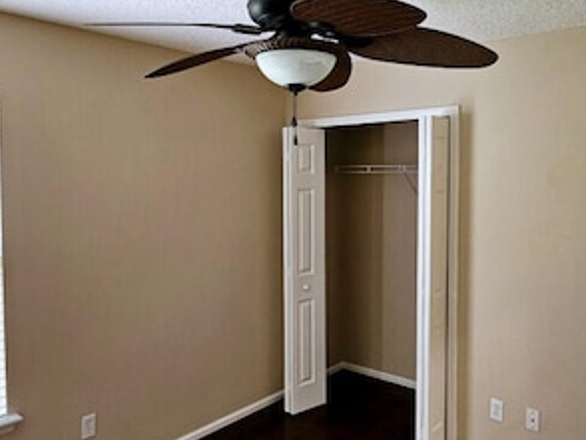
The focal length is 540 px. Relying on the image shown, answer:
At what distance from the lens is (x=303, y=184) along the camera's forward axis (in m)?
3.68

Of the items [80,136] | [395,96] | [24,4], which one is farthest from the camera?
[395,96]

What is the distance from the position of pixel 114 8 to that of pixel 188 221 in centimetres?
135

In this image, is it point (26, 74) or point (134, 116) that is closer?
point (26, 74)

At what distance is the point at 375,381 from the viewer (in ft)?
14.6

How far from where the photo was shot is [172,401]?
3295mm

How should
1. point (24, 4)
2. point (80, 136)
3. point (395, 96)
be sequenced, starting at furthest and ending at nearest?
point (395, 96), point (80, 136), point (24, 4)

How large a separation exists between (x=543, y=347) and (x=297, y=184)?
1.75m

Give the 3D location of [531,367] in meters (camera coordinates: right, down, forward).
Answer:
(1.27, 0.78, 2.91)

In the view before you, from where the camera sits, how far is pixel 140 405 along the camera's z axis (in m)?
3.12

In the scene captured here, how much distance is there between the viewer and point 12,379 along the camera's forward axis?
256 cm

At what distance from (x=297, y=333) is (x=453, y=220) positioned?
1338mm

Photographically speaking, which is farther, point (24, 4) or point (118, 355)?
point (118, 355)

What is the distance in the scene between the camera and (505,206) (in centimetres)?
293

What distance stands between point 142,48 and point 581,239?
253 cm

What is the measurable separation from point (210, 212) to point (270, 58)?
6.81ft

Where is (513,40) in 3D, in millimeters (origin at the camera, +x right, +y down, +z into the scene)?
(1179, -967, 2831)

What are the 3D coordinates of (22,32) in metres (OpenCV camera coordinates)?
(-1.26, -0.88, 2.48)

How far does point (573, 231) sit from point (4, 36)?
2.88 m

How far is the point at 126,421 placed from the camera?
3061mm

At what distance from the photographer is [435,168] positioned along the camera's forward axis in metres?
2.95

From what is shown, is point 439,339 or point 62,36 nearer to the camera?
point 62,36

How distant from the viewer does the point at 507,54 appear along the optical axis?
2.86 meters
